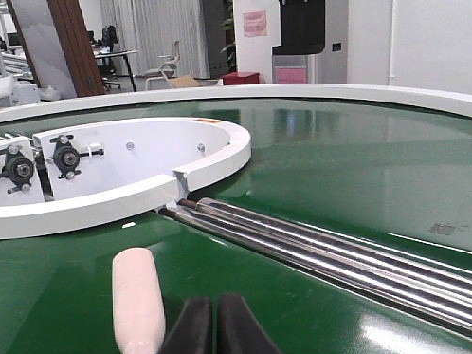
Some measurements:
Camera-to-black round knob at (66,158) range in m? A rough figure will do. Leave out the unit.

1.11

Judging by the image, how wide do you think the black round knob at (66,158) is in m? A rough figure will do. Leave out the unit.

0.06

